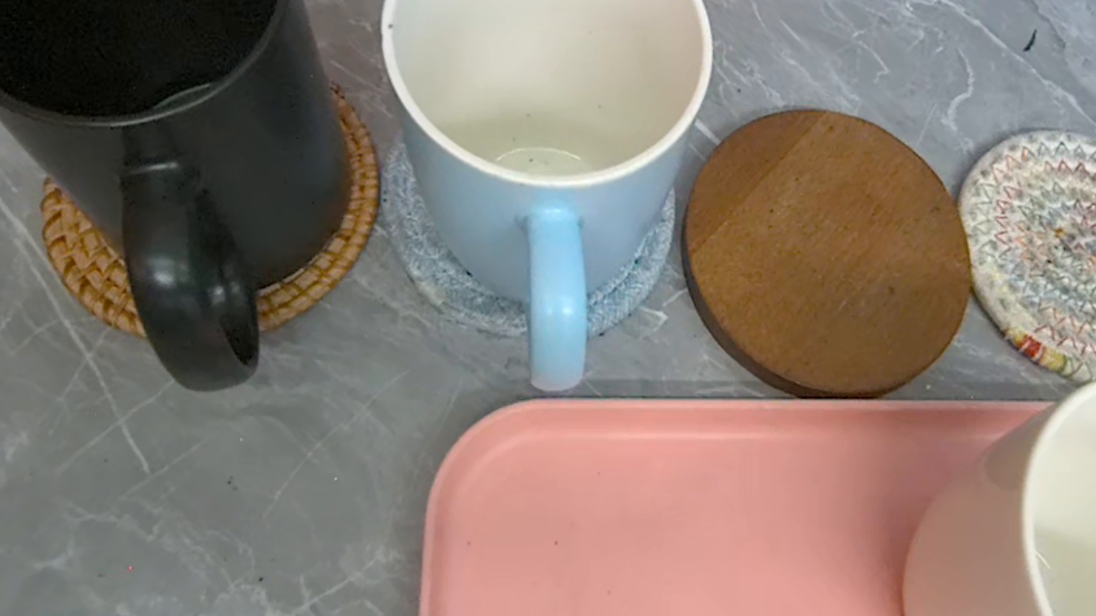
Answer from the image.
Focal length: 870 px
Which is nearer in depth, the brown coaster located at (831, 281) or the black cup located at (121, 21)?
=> the black cup
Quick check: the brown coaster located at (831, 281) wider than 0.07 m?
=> yes
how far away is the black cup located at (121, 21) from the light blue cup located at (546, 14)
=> around 0.128 m
